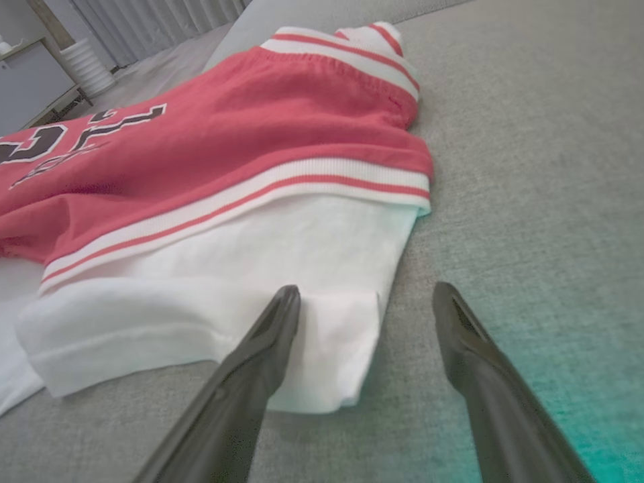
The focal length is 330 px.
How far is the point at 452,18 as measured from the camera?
0.256m

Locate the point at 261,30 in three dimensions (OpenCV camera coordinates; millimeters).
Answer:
(-95, -338, 567)

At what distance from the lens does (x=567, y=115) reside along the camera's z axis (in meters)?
0.129

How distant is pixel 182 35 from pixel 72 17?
870 mm

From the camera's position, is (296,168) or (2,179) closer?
(296,168)

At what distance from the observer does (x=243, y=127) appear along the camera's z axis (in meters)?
0.139

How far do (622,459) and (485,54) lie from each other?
0.204m

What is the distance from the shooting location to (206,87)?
179 millimetres

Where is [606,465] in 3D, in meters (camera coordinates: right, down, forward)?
(0.064, 0.051, 0.062)

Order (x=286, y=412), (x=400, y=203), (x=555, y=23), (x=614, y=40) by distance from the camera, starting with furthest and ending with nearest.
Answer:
(x=555, y=23)
(x=614, y=40)
(x=400, y=203)
(x=286, y=412)

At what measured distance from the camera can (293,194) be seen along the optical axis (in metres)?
0.123

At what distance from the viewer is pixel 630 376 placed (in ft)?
0.230

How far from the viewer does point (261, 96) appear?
0.145m

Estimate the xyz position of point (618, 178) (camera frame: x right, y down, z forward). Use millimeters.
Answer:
(101, -22, 102)

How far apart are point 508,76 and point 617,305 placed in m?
0.132

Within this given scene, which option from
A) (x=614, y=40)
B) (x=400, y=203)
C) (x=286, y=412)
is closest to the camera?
(x=286, y=412)

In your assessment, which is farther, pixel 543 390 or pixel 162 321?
pixel 162 321

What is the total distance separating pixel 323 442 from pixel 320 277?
50 millimetres

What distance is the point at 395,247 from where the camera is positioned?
0.368 ft

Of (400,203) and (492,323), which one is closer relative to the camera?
(492,323)

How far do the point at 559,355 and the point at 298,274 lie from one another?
0.082 meters

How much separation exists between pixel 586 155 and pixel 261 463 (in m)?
0.151

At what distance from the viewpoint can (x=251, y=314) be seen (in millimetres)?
108
